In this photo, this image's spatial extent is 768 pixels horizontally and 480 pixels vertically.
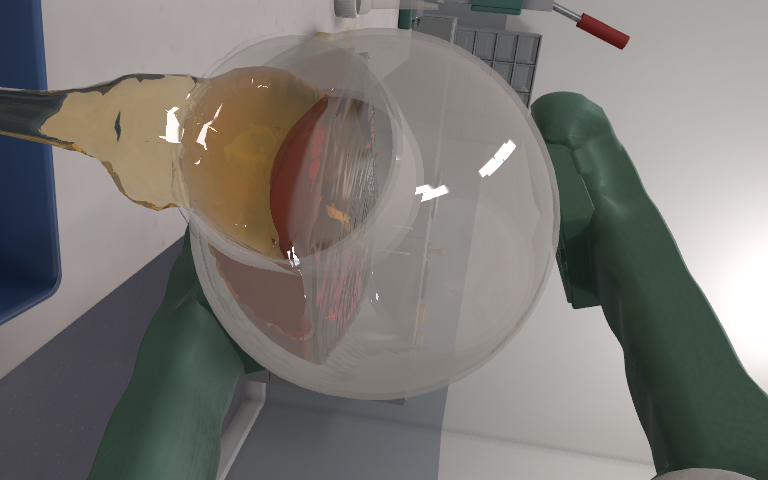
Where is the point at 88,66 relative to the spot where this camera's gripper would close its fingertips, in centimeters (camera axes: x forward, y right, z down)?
(4.8, -9.7, -4.5)

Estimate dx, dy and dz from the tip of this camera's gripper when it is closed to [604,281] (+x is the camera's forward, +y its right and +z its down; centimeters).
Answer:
(-4.5, 3.1, 1.7)

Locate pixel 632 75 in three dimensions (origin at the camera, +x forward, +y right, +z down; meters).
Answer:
(2.150, 0.922, -0.610)

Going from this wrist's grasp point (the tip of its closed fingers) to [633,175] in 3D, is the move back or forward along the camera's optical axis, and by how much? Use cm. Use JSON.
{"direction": "back", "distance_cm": 3.5}

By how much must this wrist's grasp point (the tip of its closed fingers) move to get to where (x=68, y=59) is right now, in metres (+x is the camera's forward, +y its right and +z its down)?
(0.038, -0.098, -0.044)

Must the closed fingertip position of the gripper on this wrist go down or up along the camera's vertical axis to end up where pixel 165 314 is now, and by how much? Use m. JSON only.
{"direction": "down", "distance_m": 0.024}

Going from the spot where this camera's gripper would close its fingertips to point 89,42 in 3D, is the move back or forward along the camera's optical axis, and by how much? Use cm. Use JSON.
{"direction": "forward", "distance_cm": 4.7}

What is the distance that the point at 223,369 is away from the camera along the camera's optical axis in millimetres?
108

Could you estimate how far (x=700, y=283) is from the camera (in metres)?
2.406

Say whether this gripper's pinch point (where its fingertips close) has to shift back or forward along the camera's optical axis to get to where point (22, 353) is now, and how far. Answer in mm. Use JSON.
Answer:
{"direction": "forward", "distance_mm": 36}

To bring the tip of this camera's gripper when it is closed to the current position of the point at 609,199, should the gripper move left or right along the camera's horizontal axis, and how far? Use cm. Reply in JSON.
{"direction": "right", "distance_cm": 3.4}

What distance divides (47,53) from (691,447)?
18.1 cm

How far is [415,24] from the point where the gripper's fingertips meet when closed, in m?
0.975

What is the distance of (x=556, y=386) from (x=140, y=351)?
9.166ft

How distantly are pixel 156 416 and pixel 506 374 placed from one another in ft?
9.002

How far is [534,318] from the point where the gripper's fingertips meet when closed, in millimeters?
2550

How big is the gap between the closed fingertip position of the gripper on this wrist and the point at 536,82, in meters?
2.229

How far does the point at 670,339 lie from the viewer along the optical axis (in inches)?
2.82

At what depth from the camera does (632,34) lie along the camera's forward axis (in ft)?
6.890

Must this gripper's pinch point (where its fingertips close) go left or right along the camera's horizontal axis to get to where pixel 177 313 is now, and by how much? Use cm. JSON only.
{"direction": "left", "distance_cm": 4.1}
